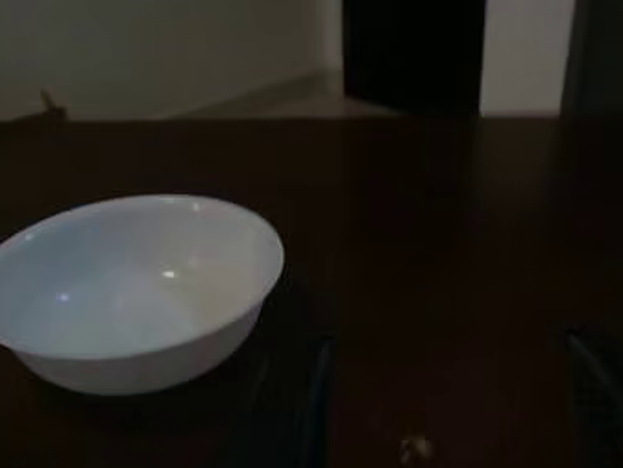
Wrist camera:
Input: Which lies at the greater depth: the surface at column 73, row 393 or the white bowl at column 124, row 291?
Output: That would be the white bowl at column 124, row 291.
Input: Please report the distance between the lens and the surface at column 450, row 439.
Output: About 30.0 cm.
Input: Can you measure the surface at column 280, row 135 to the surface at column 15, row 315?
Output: About 32.1 cm apart.
